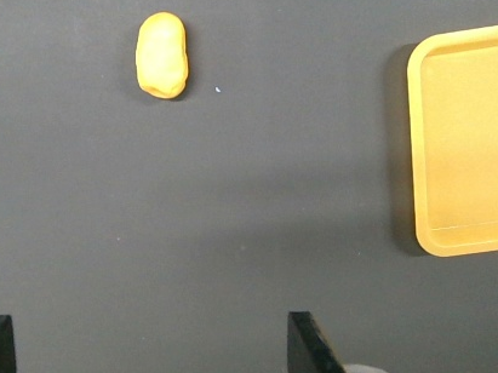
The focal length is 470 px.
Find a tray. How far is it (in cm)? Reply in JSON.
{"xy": [486, 85], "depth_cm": 54.5}
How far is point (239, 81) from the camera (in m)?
0.557
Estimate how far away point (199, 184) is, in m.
0.584
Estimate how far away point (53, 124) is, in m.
0.574
